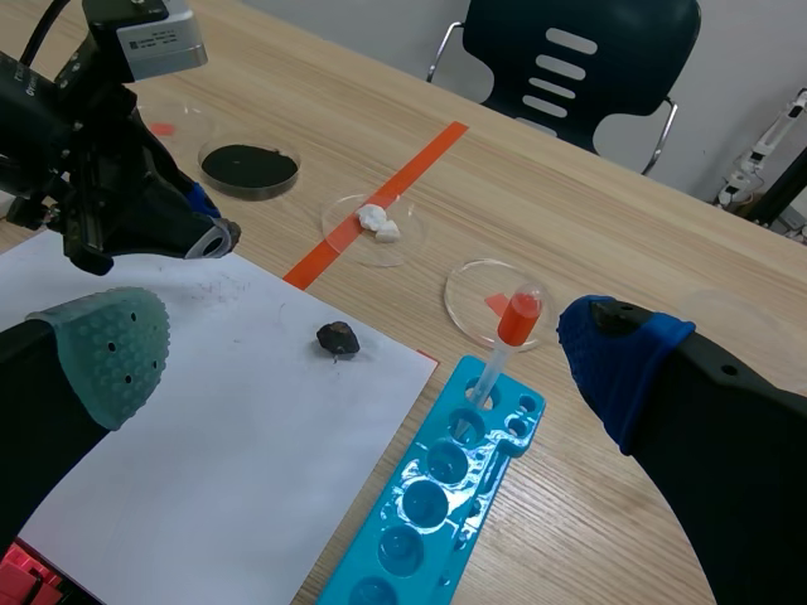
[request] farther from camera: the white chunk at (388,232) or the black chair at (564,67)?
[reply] The black chair
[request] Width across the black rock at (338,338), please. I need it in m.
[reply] 0.022m
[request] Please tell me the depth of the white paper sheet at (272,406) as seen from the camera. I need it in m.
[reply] 0.306m
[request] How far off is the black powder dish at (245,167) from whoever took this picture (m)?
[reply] 0.446m
